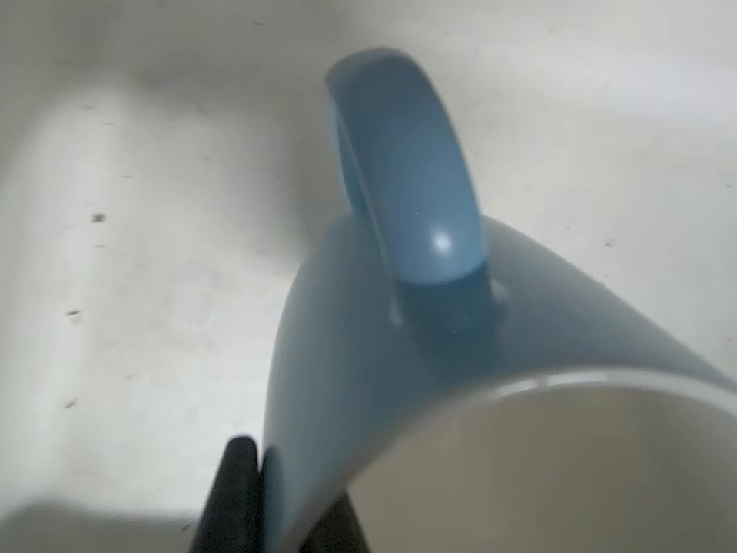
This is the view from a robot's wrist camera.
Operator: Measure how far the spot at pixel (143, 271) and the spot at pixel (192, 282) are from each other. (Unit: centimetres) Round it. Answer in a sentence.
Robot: They're about 2 cm apart.
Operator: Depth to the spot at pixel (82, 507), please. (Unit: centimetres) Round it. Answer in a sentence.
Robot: The spot at pixel (82, 507) sits about 19 cm away.
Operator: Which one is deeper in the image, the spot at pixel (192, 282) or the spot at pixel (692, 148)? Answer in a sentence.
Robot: I think the spot at pixel (692, 148).
